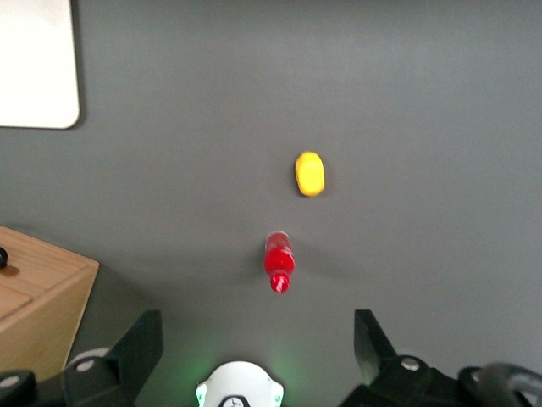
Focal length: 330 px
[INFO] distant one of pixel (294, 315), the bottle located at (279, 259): pixel (294, 315)
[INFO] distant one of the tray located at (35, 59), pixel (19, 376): tray located at (35, 59)
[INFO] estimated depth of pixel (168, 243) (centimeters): 65
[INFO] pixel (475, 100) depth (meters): 0.61
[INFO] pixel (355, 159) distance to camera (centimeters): 63
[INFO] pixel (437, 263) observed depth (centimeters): 68
